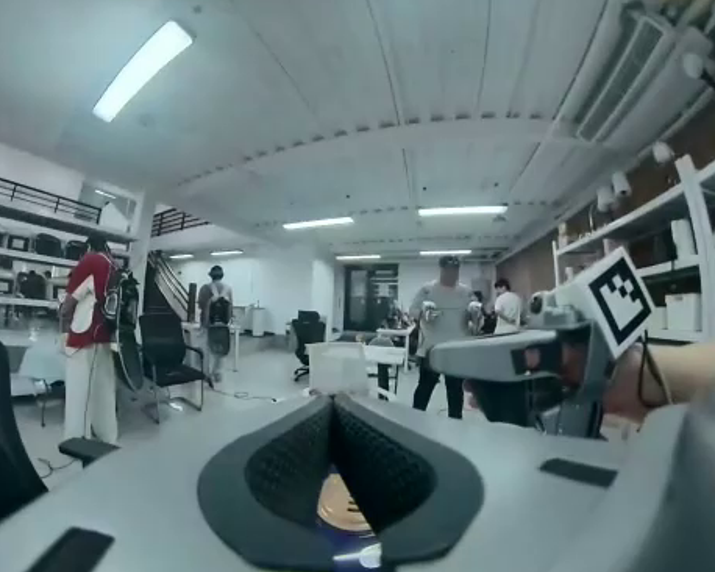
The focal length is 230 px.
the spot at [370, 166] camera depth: 2768 millimeters
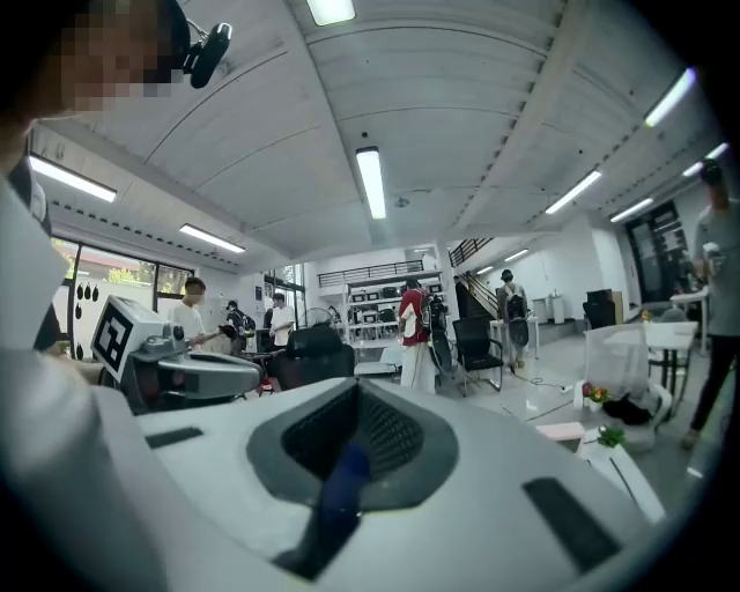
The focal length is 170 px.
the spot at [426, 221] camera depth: 3187 millimeters
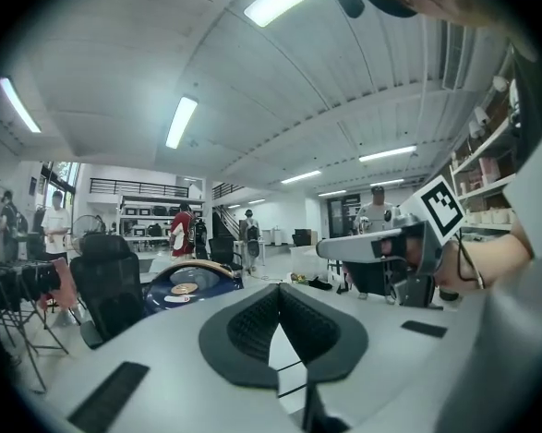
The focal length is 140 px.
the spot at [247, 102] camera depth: 1635 millimeters
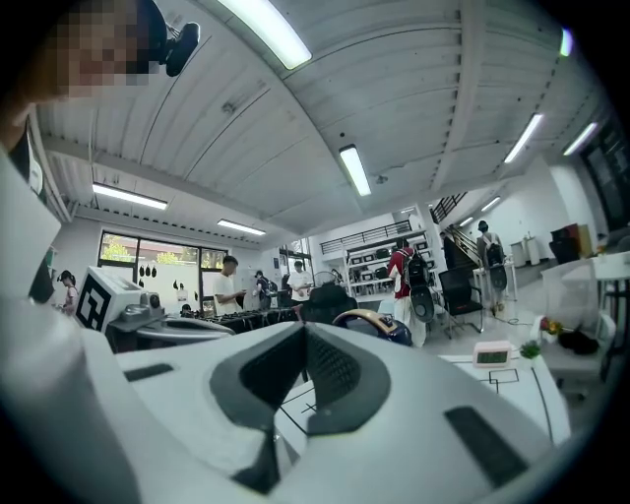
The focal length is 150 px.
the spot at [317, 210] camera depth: 3506 millimeters
